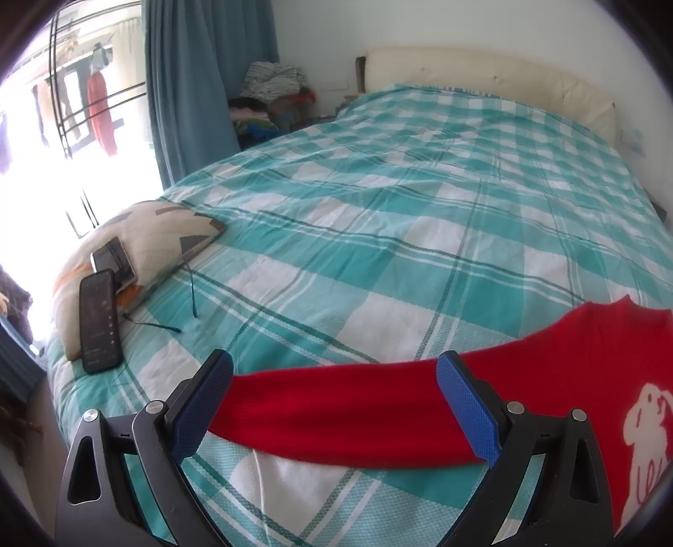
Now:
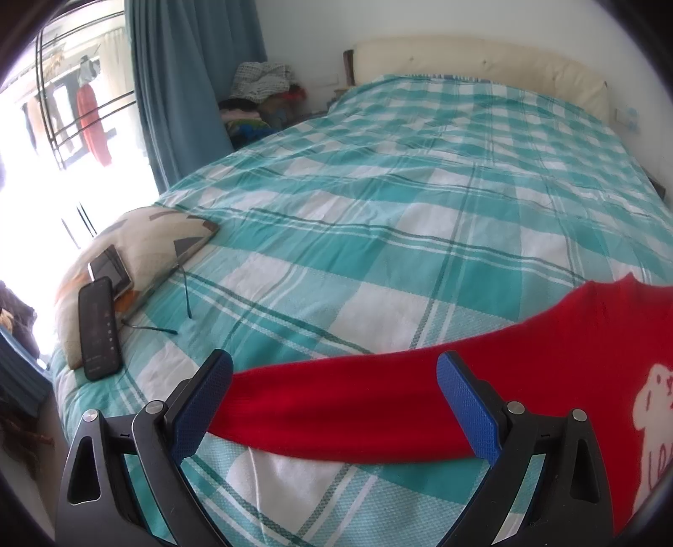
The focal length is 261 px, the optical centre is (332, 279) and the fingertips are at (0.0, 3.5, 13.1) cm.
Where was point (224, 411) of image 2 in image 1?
[225, 412]
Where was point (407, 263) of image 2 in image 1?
[414, 275]
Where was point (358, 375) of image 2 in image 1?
[363, 382]
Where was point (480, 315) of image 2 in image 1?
[482, 330]
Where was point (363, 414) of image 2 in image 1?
[368, 421]
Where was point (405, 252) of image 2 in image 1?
[412, 264]
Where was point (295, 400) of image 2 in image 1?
[300, 405]
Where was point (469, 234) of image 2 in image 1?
[474, 250]
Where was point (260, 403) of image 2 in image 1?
[266, 406]
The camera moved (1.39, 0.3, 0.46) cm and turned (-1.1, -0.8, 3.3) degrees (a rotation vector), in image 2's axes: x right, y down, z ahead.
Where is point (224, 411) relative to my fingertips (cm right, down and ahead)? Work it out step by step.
Match in image 1: (225, 412)
Lens distortion: too large to triangulate
Estimated depth ≈ 20.2 cm
Right of the camera ≈ -10.0 cm
Down from the camera ≈ 12.1 cm
From the fingertips = (right, down, depth) - fingertips = (-10.0, 12.1, 20.2) - (0.0, 3.5, 13.1) = (-10.0, 8.6, 7.1) cm
Is that point where the fingertips would close? no
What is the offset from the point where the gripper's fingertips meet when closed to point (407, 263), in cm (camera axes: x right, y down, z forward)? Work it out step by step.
Match in image 1: (414, 275)
Lens distortion: small
Without the rotation = (414, 275) rotated by (1.1, 0.8, -3.3) degrees = (418, 265)
Shift in x = 418 - 407 = 11 px
Pixels from centre = 418 - 332 = 86 px
Depth = (focal length * move right - pixels from centre * move ahead) / shift = (261 * 1.39 - 86 * 0.46) / 11 = (362.79 - 39.56) / 11 = 323.23 / 11 = 29.4 cm
Right of the camera ≈ 8.7 cm
Down from the camera ≈ -1.9 cm
From the fingertips = (right, down, depth) - fingertips = (8.7, -1.9, 29.4) - (0.0, 3.5, 13.1) = (8.7, -5.4, 16.3) cm
Is that point where the fingertips would close? no
